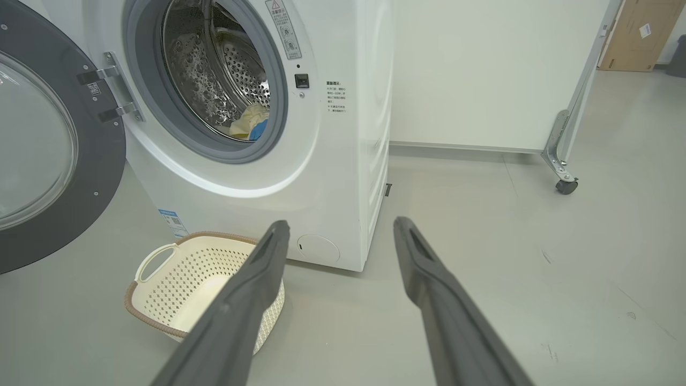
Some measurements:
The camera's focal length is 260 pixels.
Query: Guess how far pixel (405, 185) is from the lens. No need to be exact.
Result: about 98 cm
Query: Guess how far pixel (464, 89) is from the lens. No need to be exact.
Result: about 93 cm
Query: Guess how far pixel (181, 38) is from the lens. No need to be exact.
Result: about 64 cm
